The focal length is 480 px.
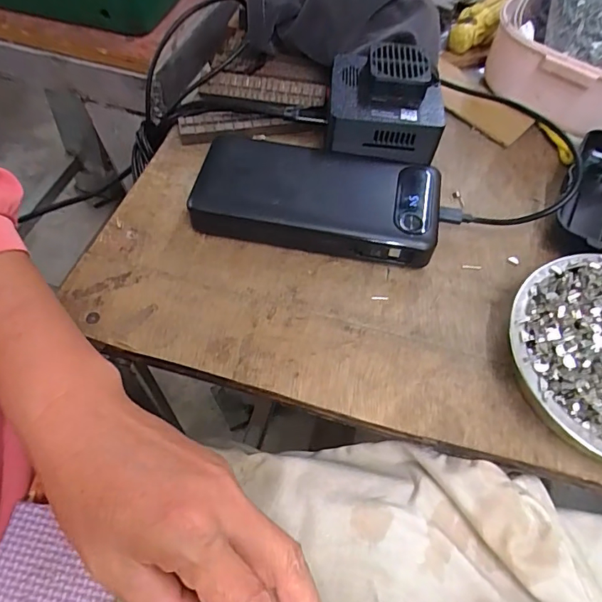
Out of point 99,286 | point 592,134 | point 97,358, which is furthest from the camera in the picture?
point 592,134

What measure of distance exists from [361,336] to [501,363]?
0.080 metres

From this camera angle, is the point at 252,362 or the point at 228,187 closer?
the point at 252,362

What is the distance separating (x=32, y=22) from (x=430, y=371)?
0.531 m

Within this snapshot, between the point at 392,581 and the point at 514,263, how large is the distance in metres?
0.199

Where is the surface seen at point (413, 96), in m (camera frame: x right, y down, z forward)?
(0.074, -0.135, 0.315)

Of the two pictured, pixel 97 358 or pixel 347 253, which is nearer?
pixel 97 358

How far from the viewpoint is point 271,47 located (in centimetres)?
38.1

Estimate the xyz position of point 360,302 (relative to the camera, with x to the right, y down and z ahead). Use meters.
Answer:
(0.036, 0.001, 0.289)

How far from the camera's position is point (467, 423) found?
252 mm

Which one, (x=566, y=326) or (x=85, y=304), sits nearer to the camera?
(x=566, y=326)

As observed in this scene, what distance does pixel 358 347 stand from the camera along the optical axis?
0.897 ft

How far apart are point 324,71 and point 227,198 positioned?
0.154 meters

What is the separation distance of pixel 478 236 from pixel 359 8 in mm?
184

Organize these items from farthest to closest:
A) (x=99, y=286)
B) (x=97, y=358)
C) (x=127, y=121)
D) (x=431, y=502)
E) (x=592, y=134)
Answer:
(x=127, y=121) > (x=592, y=134) > (x=99, y=286) > (x=431, y=502) > (x=97, y=358)

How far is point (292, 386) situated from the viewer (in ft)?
0.858

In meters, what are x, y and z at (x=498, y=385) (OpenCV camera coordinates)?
(0.109, 0.047, 0.264)

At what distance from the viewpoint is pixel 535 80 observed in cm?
35.2

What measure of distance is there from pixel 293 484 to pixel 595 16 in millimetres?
367

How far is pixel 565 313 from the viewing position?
0.257 m

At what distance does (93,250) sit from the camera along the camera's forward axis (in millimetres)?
303

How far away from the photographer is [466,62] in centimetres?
41.1

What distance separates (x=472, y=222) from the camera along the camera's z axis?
31.7 centimetres
